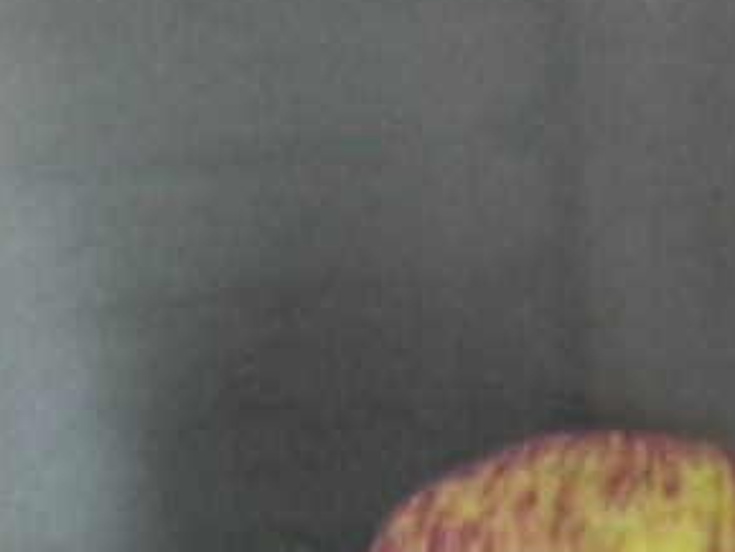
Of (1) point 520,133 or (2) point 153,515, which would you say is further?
(2) point 153,515

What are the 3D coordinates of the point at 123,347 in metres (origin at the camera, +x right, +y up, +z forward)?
(-0.035, -0.010, 0.176)

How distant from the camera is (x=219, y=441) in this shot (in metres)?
0.17

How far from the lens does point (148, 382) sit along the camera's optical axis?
6.94 inches

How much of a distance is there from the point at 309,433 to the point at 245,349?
1.5 cm

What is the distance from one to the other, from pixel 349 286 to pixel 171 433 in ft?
0.12

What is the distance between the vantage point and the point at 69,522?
18.3 cm

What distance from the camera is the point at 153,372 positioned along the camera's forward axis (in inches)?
6.93

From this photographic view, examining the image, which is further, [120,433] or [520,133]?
[120,433]

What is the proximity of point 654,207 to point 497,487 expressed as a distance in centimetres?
5.0

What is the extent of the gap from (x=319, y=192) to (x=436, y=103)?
0.02 meters

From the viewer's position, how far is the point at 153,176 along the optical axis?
0.17 m

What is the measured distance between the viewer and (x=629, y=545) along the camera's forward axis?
0.11 meters

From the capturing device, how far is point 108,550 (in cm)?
18.3

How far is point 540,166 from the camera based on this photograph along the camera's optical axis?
15.8cm

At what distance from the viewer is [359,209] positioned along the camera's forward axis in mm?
165

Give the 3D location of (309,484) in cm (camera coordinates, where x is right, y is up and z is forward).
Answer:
(-0.8, -3.0, 17.3)

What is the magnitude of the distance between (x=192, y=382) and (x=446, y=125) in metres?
0.05

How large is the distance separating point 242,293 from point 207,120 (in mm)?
25

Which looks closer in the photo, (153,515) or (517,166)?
(517,166)

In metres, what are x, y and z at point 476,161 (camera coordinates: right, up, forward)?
(0.015, 0.016, 0.160)
